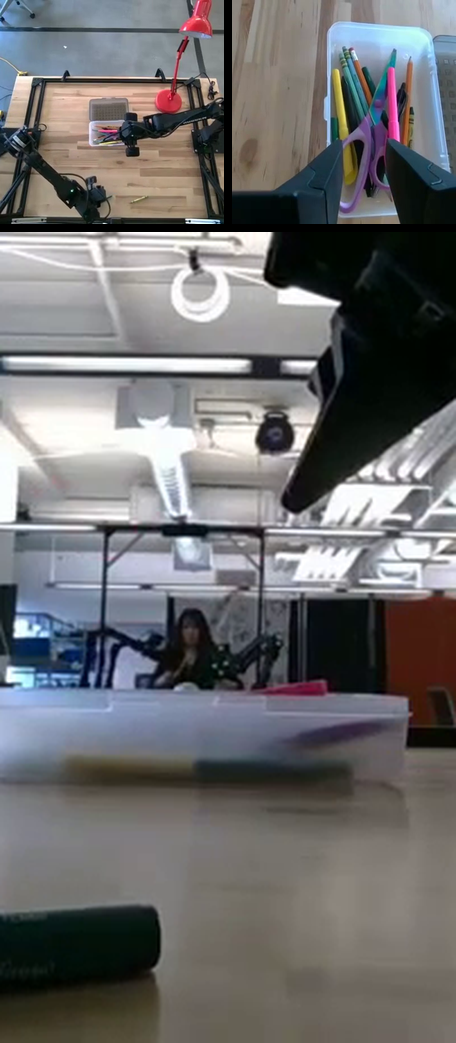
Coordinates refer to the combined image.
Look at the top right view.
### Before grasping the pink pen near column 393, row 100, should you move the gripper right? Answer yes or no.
Yes.

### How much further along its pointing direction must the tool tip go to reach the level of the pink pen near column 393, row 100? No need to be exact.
13 cm.

